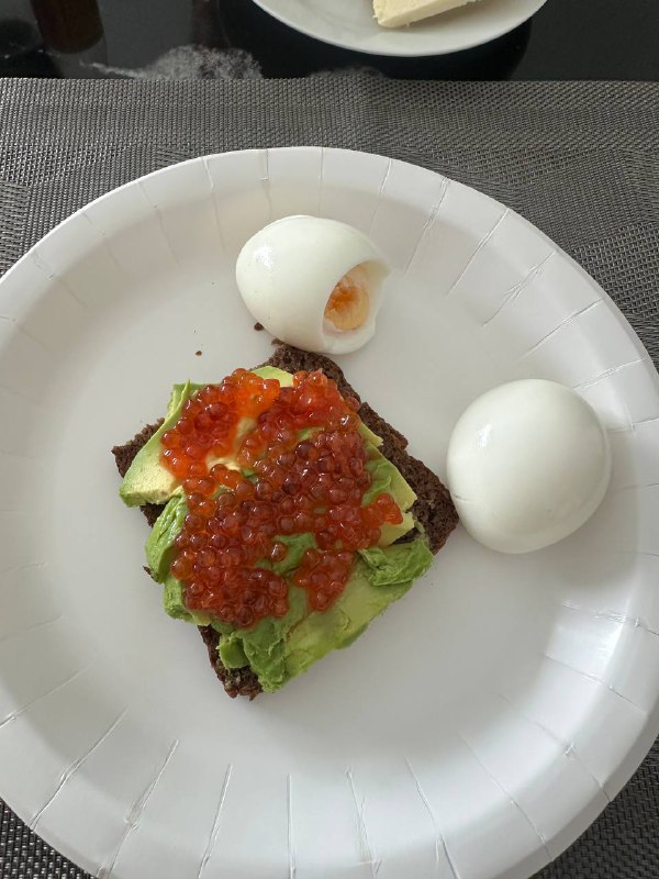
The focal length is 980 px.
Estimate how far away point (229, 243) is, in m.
0.345
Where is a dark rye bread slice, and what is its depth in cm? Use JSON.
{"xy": [392, 448], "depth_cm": 32.3}
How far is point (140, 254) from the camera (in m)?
0.337
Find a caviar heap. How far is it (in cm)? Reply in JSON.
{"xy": [271, 494], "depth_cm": 28.9}
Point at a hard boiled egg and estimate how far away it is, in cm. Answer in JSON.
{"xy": [528, 465], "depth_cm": 29.5}
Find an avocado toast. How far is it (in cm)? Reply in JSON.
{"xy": [280, 515], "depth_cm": 28.8}
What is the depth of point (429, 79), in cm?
38.6
